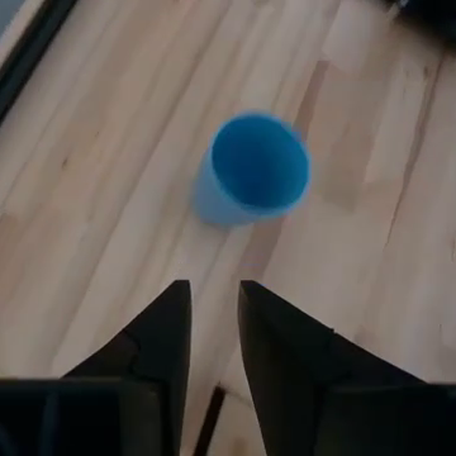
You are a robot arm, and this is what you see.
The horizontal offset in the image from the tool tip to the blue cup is 5.2 cm right.
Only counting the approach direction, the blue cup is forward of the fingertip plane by 27.7 cm.
